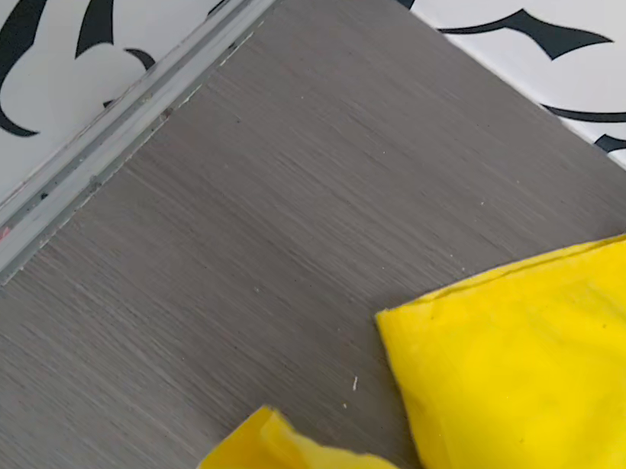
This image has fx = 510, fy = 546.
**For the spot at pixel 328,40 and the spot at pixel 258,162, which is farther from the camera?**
The spot at pixel 328,40.

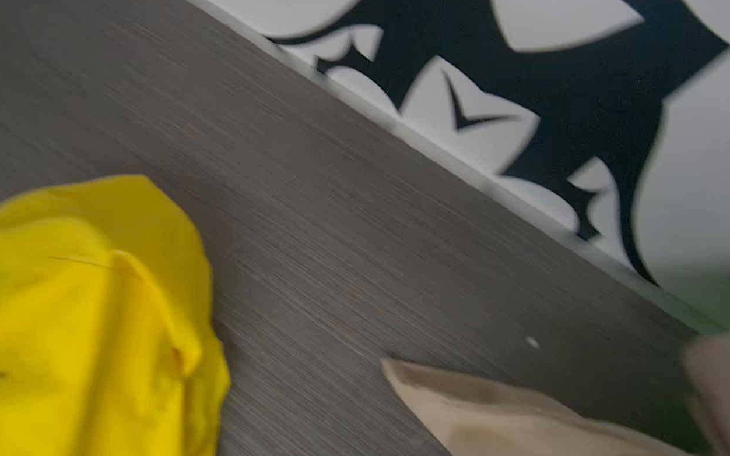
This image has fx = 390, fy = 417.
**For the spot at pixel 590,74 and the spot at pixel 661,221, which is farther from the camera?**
The spot at pixel 661,221.

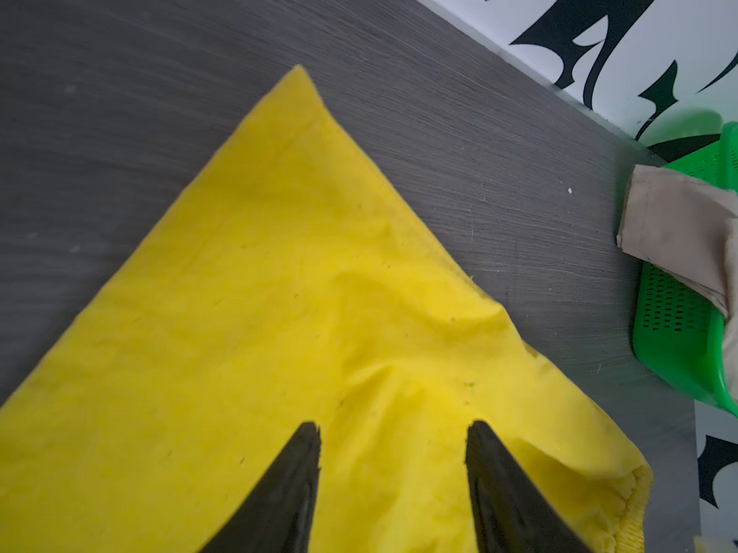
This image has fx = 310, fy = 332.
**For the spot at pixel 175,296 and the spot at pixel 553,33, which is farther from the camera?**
The spot at pixel 553,33.

